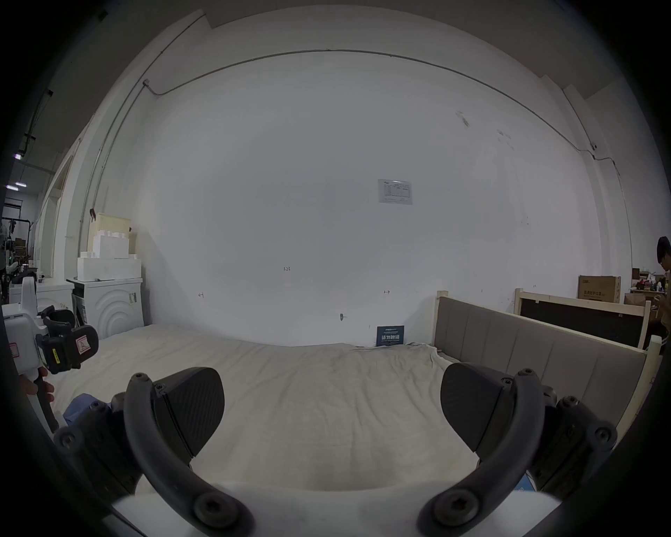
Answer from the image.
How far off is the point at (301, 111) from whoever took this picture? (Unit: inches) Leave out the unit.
46.0

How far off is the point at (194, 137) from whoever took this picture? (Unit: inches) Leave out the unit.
45.9

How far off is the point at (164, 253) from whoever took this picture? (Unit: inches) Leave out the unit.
46.4

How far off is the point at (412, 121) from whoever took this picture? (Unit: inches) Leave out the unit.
46.3

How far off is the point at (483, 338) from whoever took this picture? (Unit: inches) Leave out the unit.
24.2

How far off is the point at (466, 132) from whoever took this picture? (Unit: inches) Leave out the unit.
46.4

